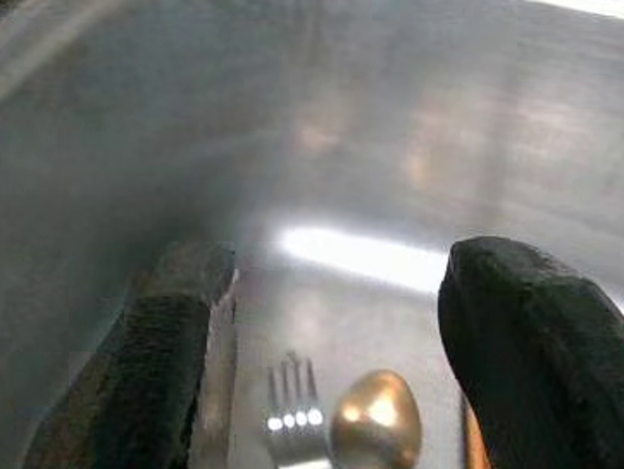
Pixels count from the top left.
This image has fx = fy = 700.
(1) What depth does the camera see the brass-toned spoon located at <376, 430> at? Answer in a sentence.
Solution: The camera is separated from the brass-toned spoon located at <376, 430> by 33.5 cm.
(2) How far away from the viewer does the surface at <226, 118> sit? Answer in a sentence.
Solution: The depth of the surface at <226, 118> is 31.0 cm.
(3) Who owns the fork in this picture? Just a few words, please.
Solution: Can't tell from the photo.
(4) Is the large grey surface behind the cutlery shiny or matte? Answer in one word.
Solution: Shiny
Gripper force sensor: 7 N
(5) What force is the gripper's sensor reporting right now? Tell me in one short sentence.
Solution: The gripper force sensor reads 7 N.
(6) I wonder if the fork located at <305, 447> is further away from the camera than the surface at <56, 414>.
Solution: yep
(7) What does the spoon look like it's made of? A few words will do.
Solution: Gold-coloured metal, it seems.
